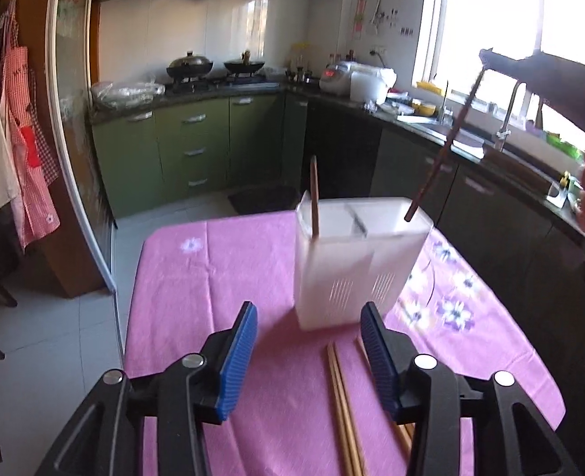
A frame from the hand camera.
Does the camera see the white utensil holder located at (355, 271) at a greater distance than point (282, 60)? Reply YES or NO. NO
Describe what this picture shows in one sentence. A robot gripper reaches over a kitchen table with a purple-pink cover, where thin sticks lie near a white container with openings in its top, and another dark gripper at the right holds a stick above it.
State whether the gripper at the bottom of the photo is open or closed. The gripper is open.
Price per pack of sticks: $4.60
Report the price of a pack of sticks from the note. A pack of sticks costs $4.60.
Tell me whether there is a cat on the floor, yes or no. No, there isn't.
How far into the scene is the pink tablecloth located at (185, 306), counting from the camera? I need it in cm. 36.1
